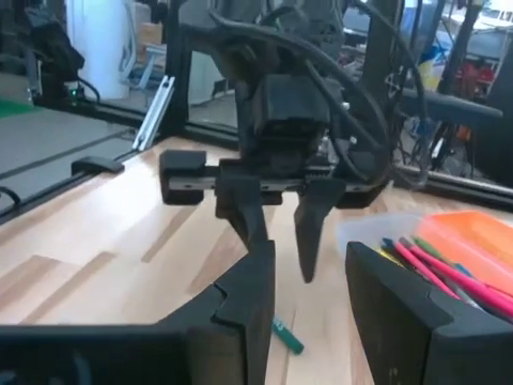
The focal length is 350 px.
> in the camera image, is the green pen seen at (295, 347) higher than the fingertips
no
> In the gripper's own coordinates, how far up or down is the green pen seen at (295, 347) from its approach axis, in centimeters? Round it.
13 centimeters down
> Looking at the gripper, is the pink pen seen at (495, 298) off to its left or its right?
right
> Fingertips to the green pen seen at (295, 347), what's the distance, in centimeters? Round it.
16 centimeters
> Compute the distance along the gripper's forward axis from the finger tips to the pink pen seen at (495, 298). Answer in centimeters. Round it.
15 centimeters
